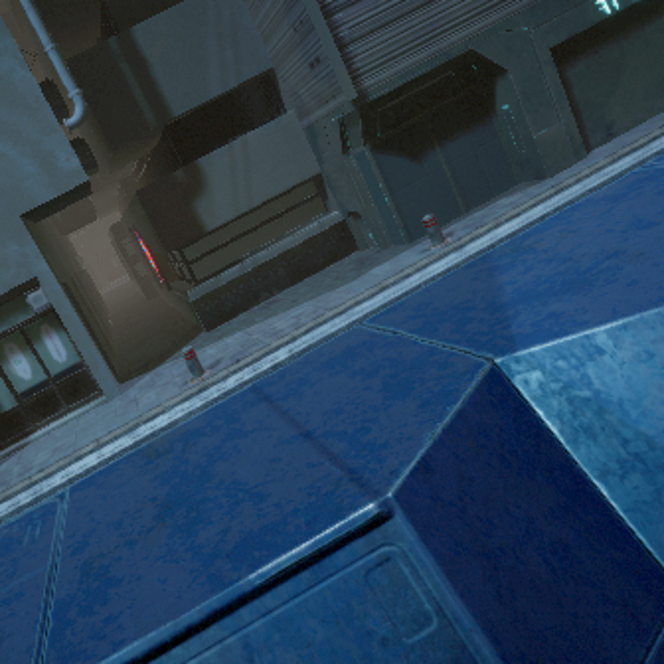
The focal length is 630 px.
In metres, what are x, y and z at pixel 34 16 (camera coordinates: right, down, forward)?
(-5.50, -5.82, 10.96)

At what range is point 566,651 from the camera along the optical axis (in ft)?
4.31

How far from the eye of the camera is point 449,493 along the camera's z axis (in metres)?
1.43

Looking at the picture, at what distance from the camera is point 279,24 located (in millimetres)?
12756

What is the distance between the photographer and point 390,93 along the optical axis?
12.1 m

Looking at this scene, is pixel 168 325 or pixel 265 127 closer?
pixel 265 127

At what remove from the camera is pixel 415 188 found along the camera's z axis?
1321 centimetres

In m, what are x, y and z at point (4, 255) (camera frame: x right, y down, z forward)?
(-6.24, -1.46, 11.14)

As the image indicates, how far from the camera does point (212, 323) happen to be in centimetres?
1419

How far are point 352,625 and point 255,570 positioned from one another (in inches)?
8.4

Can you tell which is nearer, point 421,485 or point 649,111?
point 421,485

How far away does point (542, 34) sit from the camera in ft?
42.0

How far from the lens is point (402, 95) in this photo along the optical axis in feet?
40.3

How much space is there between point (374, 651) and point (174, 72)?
14008mm

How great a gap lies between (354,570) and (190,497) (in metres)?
0.62

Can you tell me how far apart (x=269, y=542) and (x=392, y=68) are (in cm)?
1176

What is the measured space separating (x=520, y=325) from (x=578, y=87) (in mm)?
13177

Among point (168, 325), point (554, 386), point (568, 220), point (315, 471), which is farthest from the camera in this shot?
point (168, 325)

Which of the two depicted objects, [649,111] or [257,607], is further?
[649,111]

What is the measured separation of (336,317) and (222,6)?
24.9ft

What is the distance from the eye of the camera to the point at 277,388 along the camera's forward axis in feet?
7.44

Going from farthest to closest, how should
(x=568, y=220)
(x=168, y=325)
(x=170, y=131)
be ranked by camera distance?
1. (x=168, y=325)
2. (x=170, y=131)
3. (x=568, y=220)

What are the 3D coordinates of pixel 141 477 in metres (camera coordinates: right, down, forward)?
(-0.64, 0.49, 2.02)
